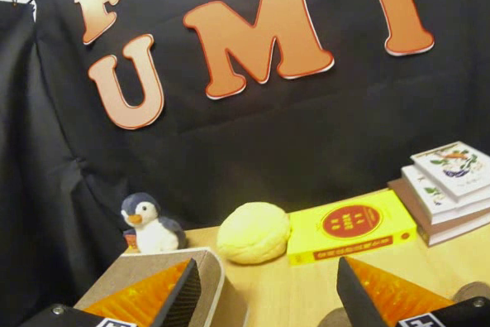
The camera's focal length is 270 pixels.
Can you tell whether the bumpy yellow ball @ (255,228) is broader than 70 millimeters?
yes

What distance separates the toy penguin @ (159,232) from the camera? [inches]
approximately 24.8 inches

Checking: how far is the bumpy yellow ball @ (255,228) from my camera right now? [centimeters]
approximately 53.7 centimeters

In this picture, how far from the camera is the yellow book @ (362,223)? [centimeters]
approximately 54.4 centimeters

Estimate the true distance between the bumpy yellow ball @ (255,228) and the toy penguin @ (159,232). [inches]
approximately 10.8 inches

